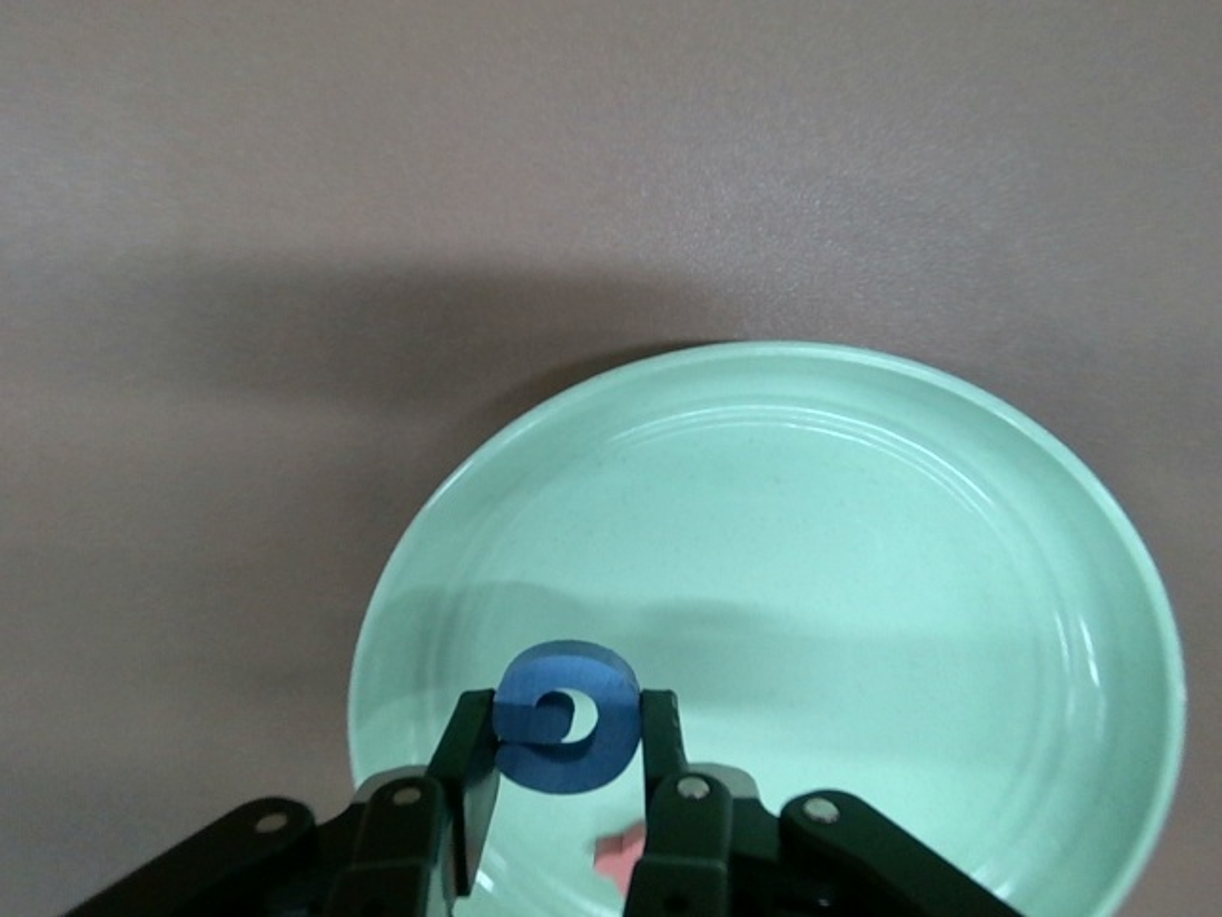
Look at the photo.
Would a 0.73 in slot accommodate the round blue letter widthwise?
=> No
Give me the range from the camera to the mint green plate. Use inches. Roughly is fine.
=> Roughly 7 in
